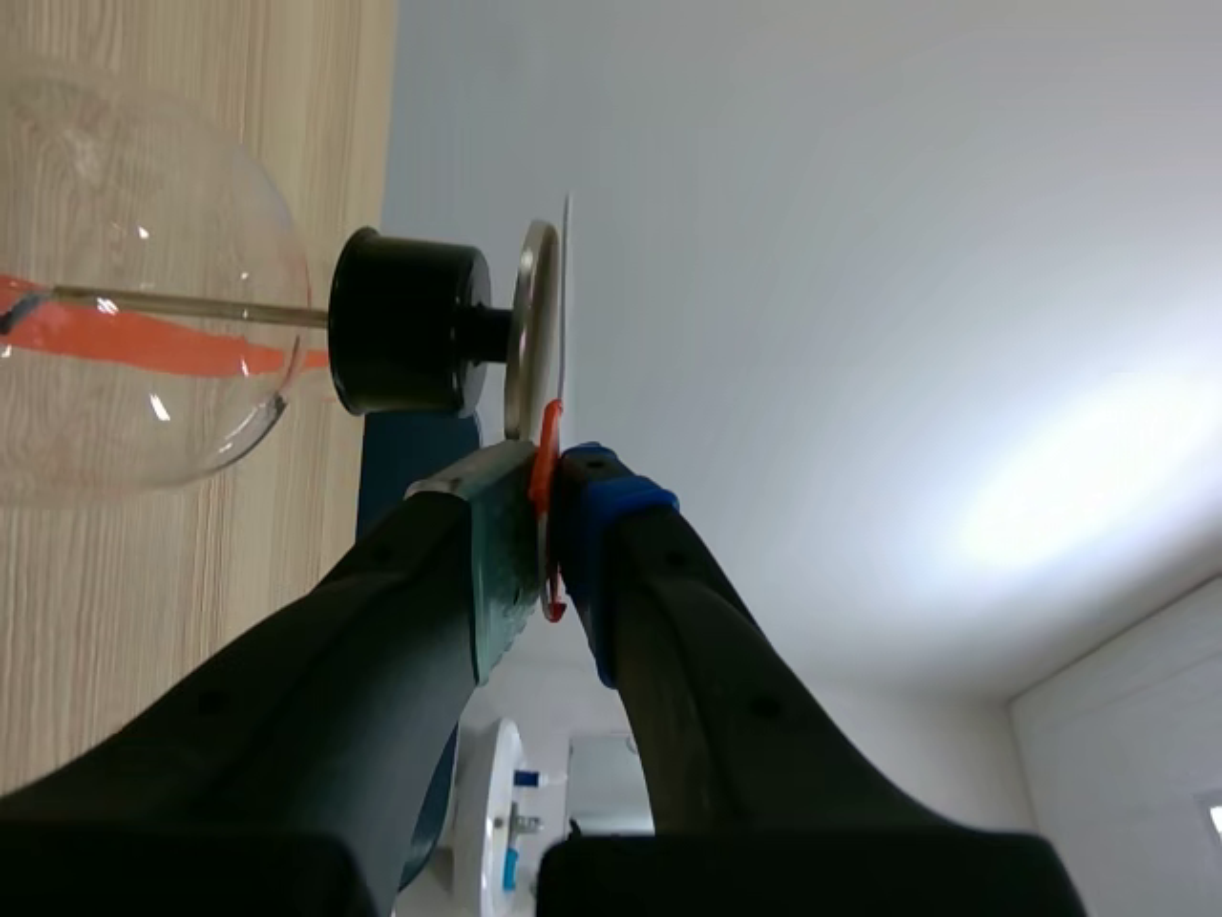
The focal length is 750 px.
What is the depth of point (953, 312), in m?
1.306
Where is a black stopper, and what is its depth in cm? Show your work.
Pixel: (417, 329)
Opposite edges: (418, 409), (421, 240)
Apparent span = √((421 − 418)² + (409 − 240)²) = 169 px
Actual span ≈ 3.4 cm
Distance from the camera = focal length × actual span ÷ apparent span = 750 × 3.4 ÷ 169 = 15.1 cm
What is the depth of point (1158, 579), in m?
2.037
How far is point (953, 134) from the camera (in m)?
1.044
